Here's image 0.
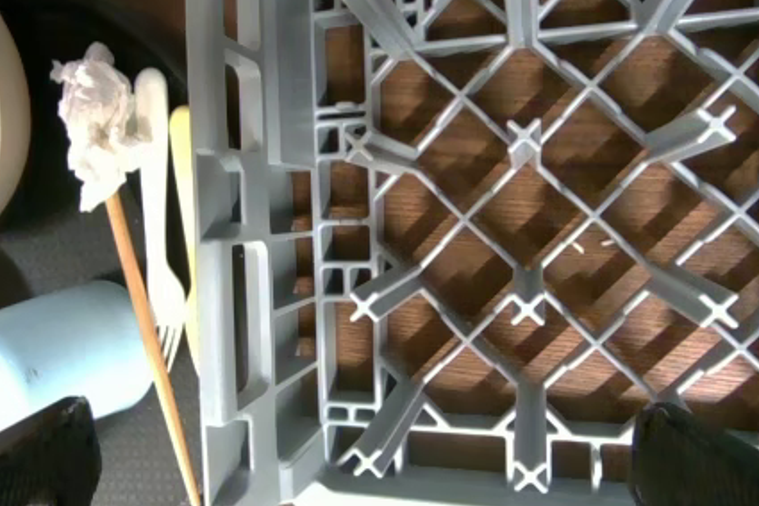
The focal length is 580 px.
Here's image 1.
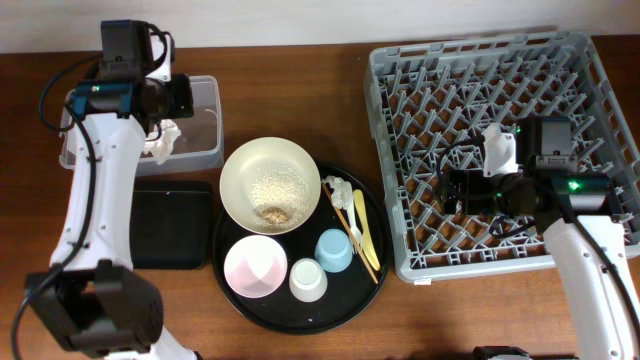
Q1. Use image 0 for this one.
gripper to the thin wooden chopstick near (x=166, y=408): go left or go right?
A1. left

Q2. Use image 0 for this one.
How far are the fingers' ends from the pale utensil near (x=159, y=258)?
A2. roughly 234 mm

